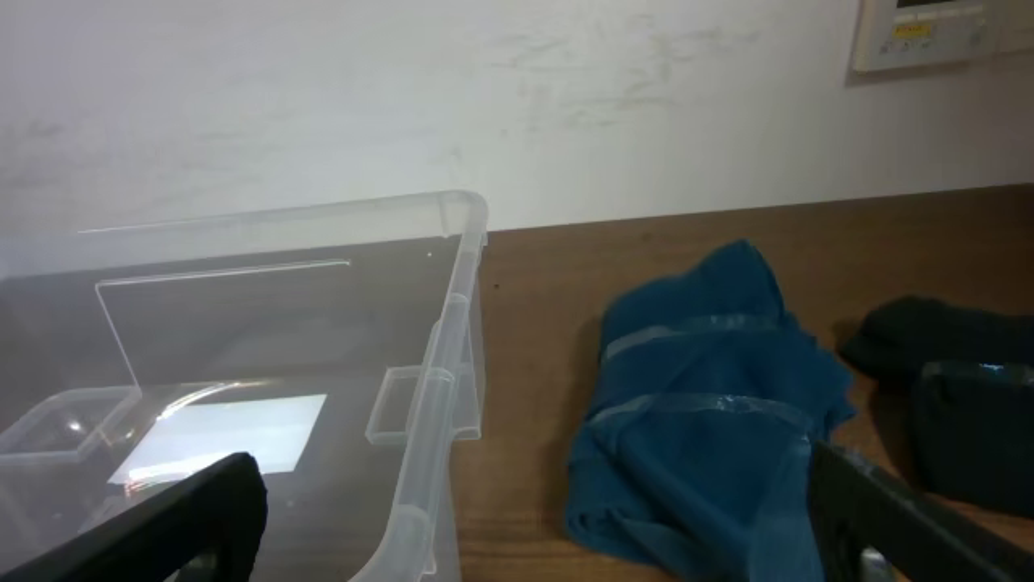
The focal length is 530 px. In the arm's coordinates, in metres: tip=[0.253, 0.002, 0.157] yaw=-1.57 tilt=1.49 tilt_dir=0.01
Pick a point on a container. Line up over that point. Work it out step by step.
Container: pixel (264, 333)
Spot straight below the gripper: below the picture
Offset right in the picture ≈ -0.201 m
Offset up in the picture ≈ 0.256 m
Picture right, in the arm's axes = (cos(yaw), sin(yaw)) = (cos(-1.57), sin(-1.57)) = (0.001, -1.000)
Picture up, in the arm's axes = (-sin(yaw), cos(yaw)) = (1.000, 0.001)
Move = offset right * picture right + offset up * picture up = -0.201 * (0.001, -1.000) + 0.256 * (1.000, 0.001) = (0.256, 0.201) m
Target = tip + move = (0.253, 0.002) + (0.256, 0.201) = (0.509, 0.203) m
Length of the move = sqrt(0.256^2 + 0.201^2) = 0.325 m
Already lined up (within 0.02 m)? 0.325 >= 0.02, so no
